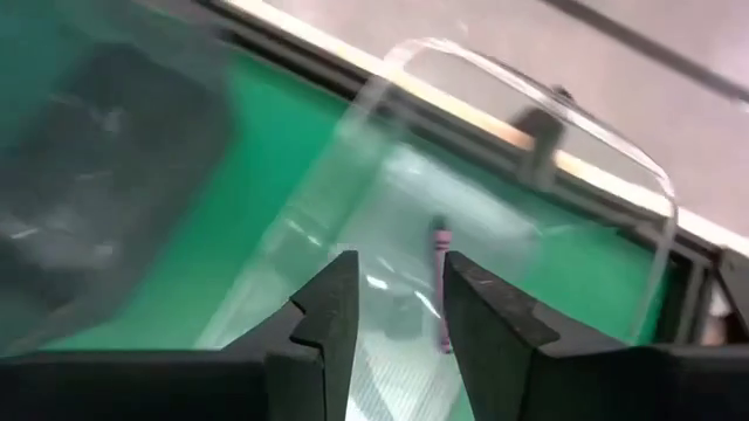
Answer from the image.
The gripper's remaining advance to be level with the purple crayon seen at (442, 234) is 15.1 cm.
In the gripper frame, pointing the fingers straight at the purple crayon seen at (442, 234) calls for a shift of 4.0 cm right and 5.7 cm down.
